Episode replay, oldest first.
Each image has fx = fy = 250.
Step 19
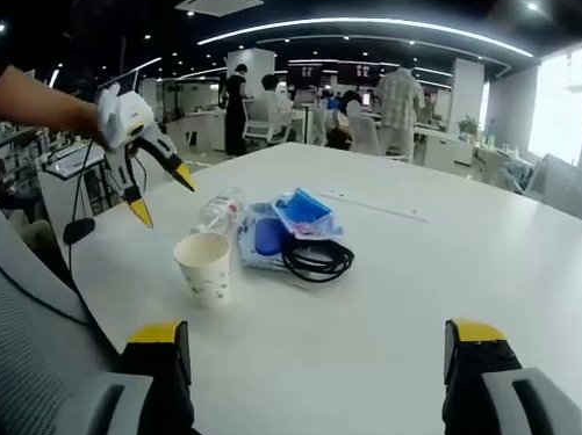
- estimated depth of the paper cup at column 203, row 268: 0.26 m.
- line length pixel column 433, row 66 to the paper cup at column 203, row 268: 6.17 m.
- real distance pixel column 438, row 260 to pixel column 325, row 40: 6.03 m.
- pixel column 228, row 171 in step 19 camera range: 0.82 m.
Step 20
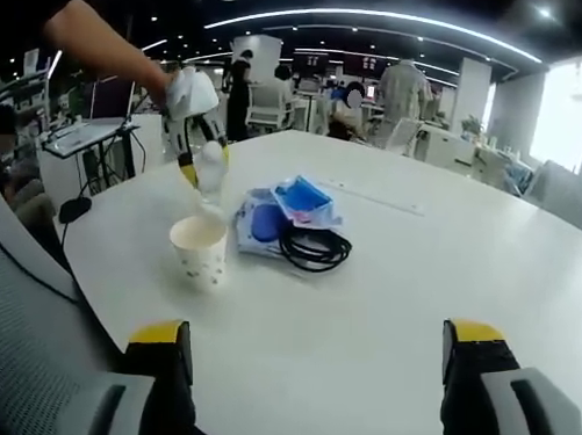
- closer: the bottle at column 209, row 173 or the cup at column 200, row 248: The cup.
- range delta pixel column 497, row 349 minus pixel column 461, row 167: -2.80 m.
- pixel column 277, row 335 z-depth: 0.25 m.
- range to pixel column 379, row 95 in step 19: 2.36 m.
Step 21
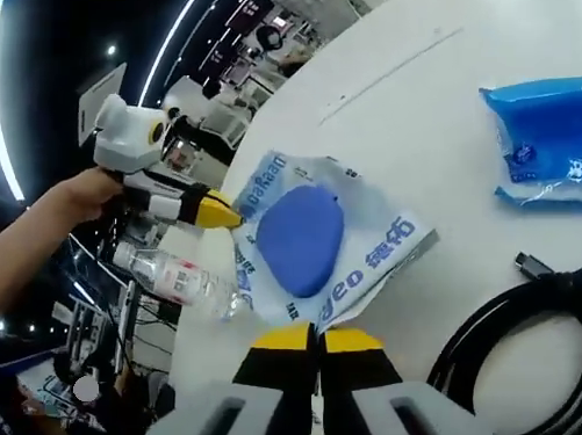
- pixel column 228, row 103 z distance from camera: 2.62 m.
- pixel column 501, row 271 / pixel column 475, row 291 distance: 0.02 m.
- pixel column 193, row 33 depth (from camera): 3.82 m.
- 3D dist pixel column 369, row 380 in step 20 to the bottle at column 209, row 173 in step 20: 0.38 m.
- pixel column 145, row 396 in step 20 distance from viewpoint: 0.05 m.
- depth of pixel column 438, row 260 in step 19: 0.38 m.
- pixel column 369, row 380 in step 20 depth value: 0.20 m.
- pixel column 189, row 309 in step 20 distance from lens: 0.27 m.
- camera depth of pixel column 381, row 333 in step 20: 0.25 m.
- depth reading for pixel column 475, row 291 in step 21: 0.10 m.
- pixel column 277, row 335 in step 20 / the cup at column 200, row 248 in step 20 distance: 0.13 m.
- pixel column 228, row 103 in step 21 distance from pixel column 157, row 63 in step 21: 2.27 m.
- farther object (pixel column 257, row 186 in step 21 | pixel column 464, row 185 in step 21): Pixel column 257, row 186 in step 21.
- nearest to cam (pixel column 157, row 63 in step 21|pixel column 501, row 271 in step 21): Pixel column 501, row 271 in step 21.
